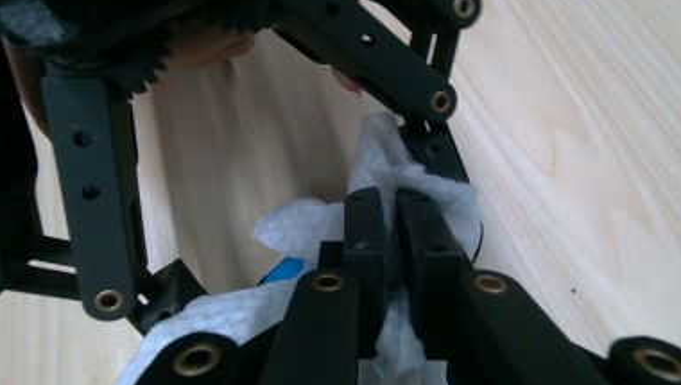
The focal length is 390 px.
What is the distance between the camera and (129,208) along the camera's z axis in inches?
3.22

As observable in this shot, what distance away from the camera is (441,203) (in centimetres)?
9.2

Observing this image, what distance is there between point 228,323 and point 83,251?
31 mm

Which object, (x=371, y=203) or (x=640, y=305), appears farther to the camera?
(x=640, y=305)

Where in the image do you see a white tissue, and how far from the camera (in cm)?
(300, 222), 9.0 cm

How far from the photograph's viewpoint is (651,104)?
15.7cm

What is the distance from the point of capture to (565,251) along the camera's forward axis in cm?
13.3

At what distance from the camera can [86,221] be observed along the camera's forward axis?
0.074 metres

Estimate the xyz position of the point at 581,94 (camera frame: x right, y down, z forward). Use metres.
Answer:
(0.100, -0.041, 0.159)

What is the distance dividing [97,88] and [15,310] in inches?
3.93

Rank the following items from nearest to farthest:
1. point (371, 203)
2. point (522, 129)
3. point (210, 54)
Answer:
point (371, 203) → point (210, 54) → point (522, 129)

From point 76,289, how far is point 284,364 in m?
0.060

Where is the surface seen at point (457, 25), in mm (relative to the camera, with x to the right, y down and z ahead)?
(28, -40, 92)

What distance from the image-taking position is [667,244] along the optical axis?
0.134 meters

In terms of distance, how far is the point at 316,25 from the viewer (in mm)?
80

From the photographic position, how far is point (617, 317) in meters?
0.124

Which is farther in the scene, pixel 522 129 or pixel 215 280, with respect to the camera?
pixel 522 129
